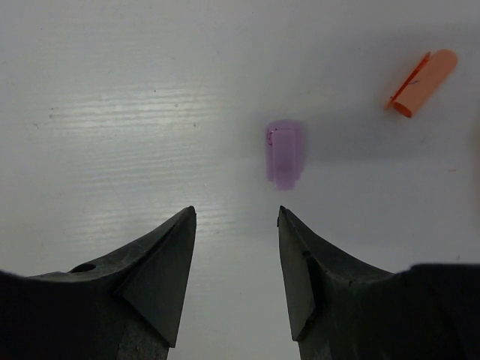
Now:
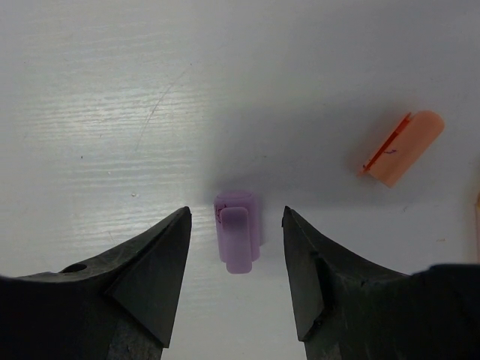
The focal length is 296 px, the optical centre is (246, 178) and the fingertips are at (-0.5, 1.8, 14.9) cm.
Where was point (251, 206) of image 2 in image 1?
[297, 130]
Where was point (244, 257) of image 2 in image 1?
[290, 174]
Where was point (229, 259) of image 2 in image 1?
[277, 175]
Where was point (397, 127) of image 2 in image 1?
[418, 65]
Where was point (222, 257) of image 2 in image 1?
[270, 175]
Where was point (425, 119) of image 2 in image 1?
[442, 57]
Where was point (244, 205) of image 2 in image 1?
[292, 129]
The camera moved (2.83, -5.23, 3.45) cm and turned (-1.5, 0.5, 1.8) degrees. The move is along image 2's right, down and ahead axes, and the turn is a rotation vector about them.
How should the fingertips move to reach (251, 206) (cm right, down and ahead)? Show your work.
Same point in image 1: (297, 130)
Lens distortion: small
Without the rotation = (297, 130) rotated by (1.5, -0.5, -1.8) degrees = (293, 121)
Parallax in y = 121 - 206 = -85 px
Pixels from centre = 121 - 178 = -57 px
Depth = (focal length · move down - pixels from centre · move ahead) / parallax = (296 · (-5.23) - (-57) · 3.45) / (-85) = (-1548.08 - (-196.65)) / (-85) = -1351.43 / (-85) = 15.9 cm
Right of the camera = (x - centre x) · depth / focal length = (251 - 246) · 15.9 / 296 = 0.3 cm
Down from the camera = (y - centre y) · depth / focal length = (206 - 178) · 15.9 / 296 = 1.5 cm
From the fingertips = (right, down, depth) - fingertips = (0.3, 1.5, 15.9) - (-0.5, 1.8, 14.9) = (0.8, -0.3, 1.0) cm
If I closed now, would that point be between the fingertips? maybe
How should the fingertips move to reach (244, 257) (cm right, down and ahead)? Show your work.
Same point in image 1: (290, 174)
Lens distortion: small
Without the rotation = (290, 174) rotated by (1.5, -0.5, -1.8) degrees = (287, 165)
Parallax in y = 165 - 257 = -92 px
Pixels from centre = 165 - 178 = -13 px
Depth = (focal length · move down - pixels from centre · move ahead) / parallax = (296 · (-5.23) - (-13) · 3.45) / (-92) = (-1548.08 - (-44.85)) / (-92) = -1503.23 / (-92) = 16.3 cm
Right of the camera = (x - centre x) · depth / focal length = (244 - 246) · 16.3 / 296 = -0.1 cm
Down from the camera = (y - centre y) · depth / focal length = (257 - 178) · 16.3 / 296 = 4.4 cm
From the fingertips = (right, down, depth) - fingertips = (-0.1, 4.4, 16.3) - (-0.5, 1.8, 14.9) = (0.4, 2.6, 1.4) cm
If I closed now, would that point be between the fingertips? no
